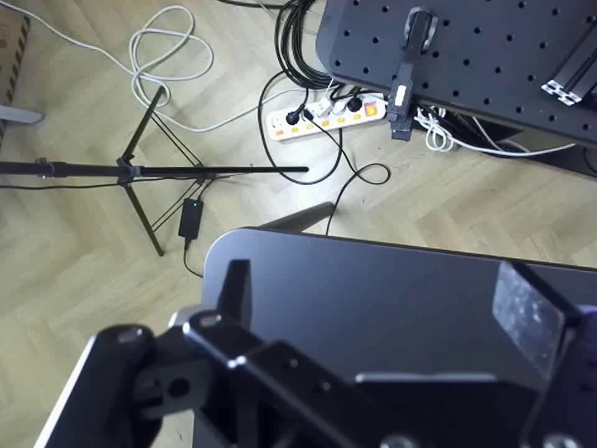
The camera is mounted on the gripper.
> Need to know the nearer one: the table seen at (339,287) or pixel (562,355).
(1) the table seen at (339,287)
(2) pixel (562,355)
2
> how much farther is pixel (194,105) compared to pixel (516,317)
(1) 3.53 m
(2) 1.67 m
2
> How far off is pixel (95,229) from whoever took this picture?
(1) 0.42 m
(2) 0.20 m
(3) 1.92 m
(4) 0.90 m
3
> Distance from camera to pixel (183,22) minus distance to pixel (554,165): what is it?
(1) 0.36 m
(2) 0.87 m
(3) 0.56 m
(4) 0.23 m
1
> How far back from the lens is pixel (74,322)?
(1) 1.99 m
(2) 1.37 m
1
> Find the distance between pixel (95,229) and the table seen at (339,287).
(1) 1.65 m
(2) 2.60 m
1
